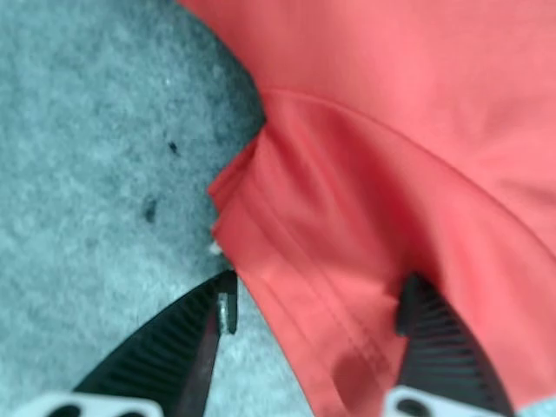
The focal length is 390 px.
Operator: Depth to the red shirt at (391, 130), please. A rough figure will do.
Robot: 0.10 meters.
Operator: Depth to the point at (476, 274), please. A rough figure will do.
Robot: 0.11 meters.
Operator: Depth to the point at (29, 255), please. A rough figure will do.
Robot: 0.12 meters.
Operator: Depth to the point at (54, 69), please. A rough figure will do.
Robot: 0.11 meters.
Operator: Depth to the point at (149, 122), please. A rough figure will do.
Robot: 0.11 meters.
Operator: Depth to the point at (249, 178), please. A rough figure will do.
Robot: 0.11 meters.
